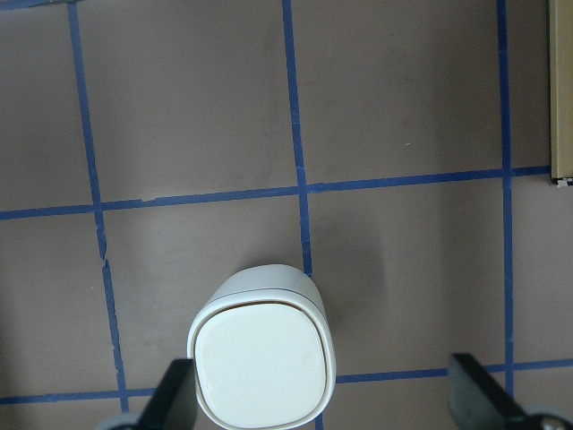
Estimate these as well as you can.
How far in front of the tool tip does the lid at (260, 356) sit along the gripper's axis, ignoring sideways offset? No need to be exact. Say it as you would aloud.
One hundred ninety-seven millimetres.
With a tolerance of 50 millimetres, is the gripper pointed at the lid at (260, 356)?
Nope.
